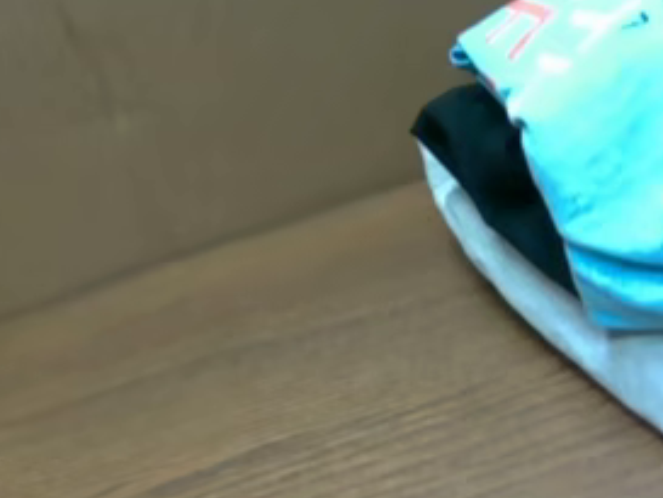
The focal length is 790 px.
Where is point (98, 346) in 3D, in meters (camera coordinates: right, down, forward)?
(-0.171, 0.071, 0.558)

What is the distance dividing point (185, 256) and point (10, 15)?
22.9 centimetres

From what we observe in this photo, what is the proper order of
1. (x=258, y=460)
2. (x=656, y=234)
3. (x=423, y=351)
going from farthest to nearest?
1. (x=423, y=351)
2. (x=258, y=460)
3. (x=656, y=234)

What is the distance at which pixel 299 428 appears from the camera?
0.417 metres

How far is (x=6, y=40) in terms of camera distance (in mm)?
532

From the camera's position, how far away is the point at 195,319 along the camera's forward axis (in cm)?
55.1

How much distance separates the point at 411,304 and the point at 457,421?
0.112 metres

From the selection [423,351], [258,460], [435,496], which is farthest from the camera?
[423,351]

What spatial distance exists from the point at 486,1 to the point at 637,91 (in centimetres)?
29.0

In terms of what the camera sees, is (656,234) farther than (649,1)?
No

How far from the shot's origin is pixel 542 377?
400 mm

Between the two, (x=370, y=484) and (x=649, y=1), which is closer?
(x=649, y=1)

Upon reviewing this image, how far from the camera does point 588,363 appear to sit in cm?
37.1

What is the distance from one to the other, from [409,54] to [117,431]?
13.12 inches

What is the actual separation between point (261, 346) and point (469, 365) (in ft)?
0.450

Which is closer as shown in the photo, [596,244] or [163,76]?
[596,244]

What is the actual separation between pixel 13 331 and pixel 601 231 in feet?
1.576

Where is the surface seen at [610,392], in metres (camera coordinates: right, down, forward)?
(0.126, 0.066, 0.377)

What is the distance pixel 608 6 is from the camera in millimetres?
354

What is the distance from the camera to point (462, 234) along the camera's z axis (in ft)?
1.506

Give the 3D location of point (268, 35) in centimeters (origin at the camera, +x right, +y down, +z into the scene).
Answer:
(-4.6, -15.1, 56.2)

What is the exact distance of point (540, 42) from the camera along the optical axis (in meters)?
0.371

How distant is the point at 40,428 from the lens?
1.603ft
